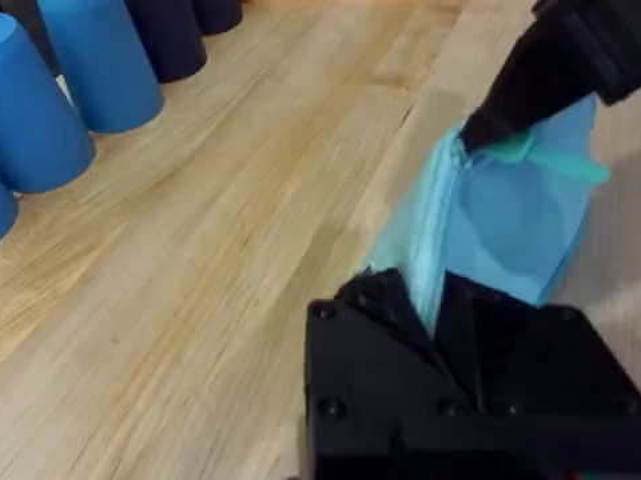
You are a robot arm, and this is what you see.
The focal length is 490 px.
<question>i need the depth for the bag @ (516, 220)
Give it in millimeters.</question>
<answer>218 mm</answer>
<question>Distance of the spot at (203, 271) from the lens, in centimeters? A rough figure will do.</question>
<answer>30 cm</answer>
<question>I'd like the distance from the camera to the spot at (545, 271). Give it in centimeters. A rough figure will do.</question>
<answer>23 cm</answer>
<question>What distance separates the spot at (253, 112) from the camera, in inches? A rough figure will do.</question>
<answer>16 in</answer>
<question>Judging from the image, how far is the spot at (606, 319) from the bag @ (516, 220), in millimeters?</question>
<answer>111 mm</answer>
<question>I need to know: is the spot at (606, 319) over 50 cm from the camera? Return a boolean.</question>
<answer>false</answer>
